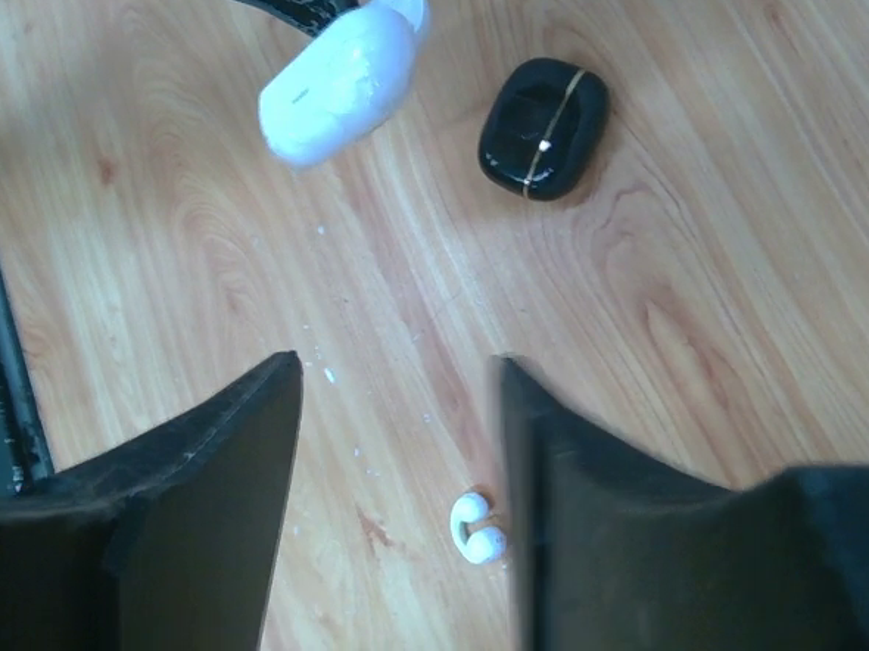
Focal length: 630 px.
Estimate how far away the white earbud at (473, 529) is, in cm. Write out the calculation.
Physical size ≈ 2.7 cm
Endpoints: (458, 499), (490, 560)
Size in the image = √((490 - 458)² + (560 - 499)²) = 69 px
Distance = focal length · physical size / size in the image = 630 · 2.7 / 69 = 24.7 cm
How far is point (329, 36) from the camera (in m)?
0.18
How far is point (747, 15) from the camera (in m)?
0.23
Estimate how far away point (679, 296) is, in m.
0.24
